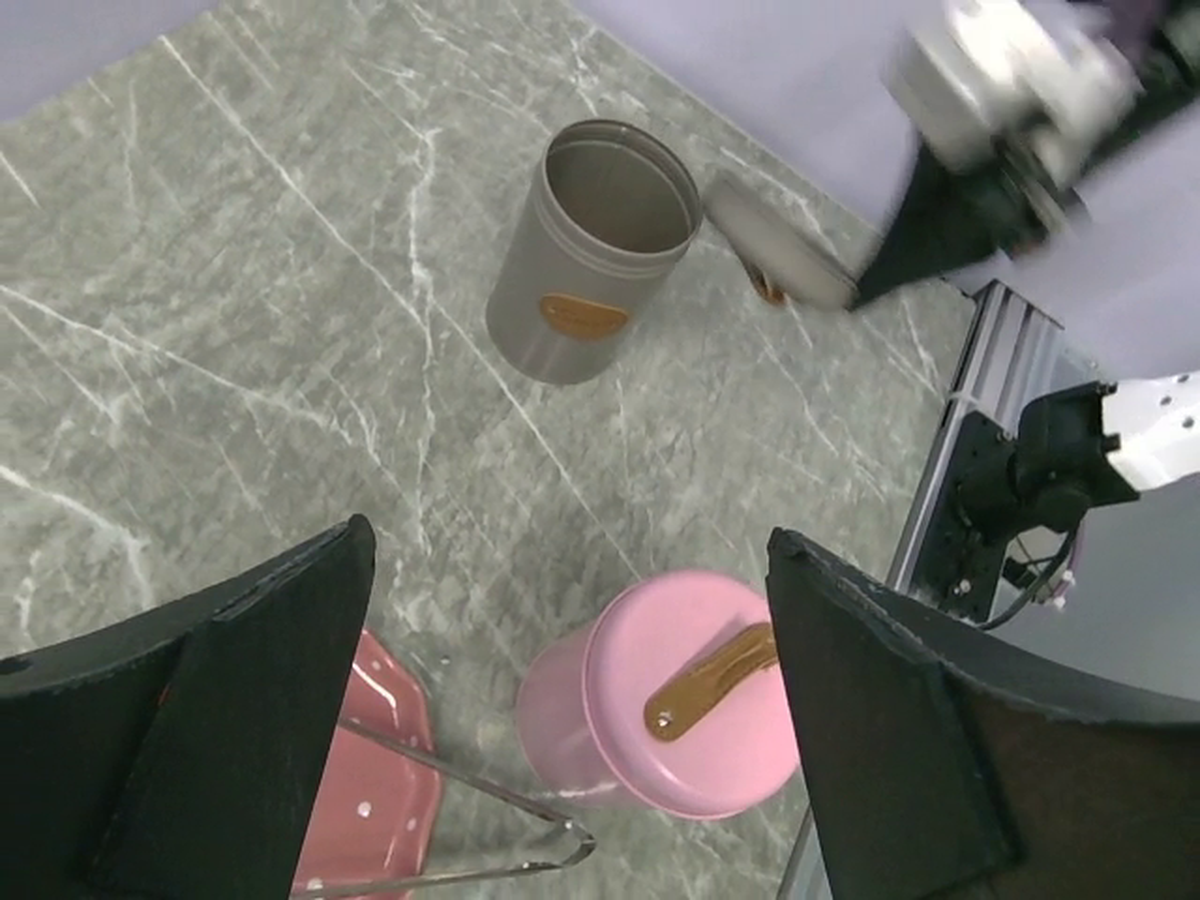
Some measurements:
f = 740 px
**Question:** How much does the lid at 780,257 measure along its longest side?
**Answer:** I make the lid at 780,257 about 3.7 inches.

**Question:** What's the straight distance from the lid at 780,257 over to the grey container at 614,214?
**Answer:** Best guess: 6.4 inches.

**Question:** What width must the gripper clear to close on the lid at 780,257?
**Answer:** That'd be about 1.4 inches.

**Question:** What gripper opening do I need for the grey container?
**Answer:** 3.7 inches wide.

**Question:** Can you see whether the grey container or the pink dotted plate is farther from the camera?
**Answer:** Probably the grey container.

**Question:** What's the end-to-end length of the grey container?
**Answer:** Roughly 7.1 inches at its longest.

